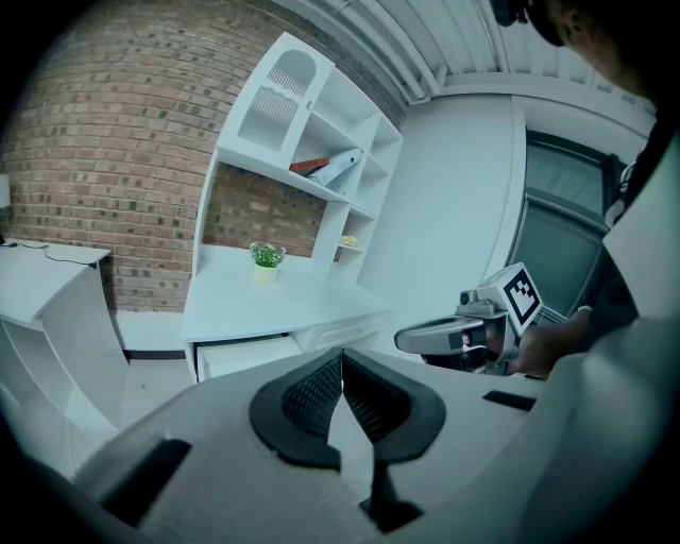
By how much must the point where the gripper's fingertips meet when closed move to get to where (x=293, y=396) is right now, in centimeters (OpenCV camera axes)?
(-2.7, 0.0, -5.5)

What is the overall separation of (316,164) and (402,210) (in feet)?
2.632

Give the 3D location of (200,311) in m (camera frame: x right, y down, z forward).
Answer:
(-0.414, 0.128, 0.382)

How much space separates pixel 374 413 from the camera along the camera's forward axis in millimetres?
67

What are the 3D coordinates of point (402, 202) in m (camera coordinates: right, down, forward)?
(0.521, -0.553, 1.225)

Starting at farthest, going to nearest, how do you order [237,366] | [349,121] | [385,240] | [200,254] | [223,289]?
[385,240] → [349,121] → [200,254] → [223,289] → [237,366]

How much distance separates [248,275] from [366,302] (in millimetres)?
653

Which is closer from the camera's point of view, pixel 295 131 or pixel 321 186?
pixel 295 131

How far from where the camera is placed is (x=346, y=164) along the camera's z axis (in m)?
0.780

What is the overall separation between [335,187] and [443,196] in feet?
2.612

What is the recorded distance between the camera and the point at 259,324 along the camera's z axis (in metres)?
0.447

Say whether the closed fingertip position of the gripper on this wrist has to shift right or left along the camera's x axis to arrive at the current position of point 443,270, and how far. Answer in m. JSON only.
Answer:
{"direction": "right", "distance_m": 0.713}

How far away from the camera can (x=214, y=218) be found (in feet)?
2.387

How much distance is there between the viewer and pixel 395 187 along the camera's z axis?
1266mm

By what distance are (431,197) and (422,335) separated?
4.116 feet

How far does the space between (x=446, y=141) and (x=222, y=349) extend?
1.898 metres

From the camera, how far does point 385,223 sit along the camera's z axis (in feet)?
4.316

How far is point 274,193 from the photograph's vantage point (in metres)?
0.891

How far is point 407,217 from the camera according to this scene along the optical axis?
3.897 feet

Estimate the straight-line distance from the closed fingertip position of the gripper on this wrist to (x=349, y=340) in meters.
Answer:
0.724

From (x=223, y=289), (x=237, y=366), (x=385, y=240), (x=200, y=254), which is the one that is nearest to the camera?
(x=237, y=366)

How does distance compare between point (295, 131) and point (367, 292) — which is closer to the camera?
point (295, 131)

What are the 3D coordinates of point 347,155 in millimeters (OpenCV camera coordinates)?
(48, -627, 778)

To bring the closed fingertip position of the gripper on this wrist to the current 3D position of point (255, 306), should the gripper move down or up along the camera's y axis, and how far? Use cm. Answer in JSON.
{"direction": "down", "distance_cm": 8.0}

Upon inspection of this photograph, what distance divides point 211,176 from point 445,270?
1396 millimetres

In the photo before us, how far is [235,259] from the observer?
0.818 metres

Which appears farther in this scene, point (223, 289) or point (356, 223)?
point (356, 223)
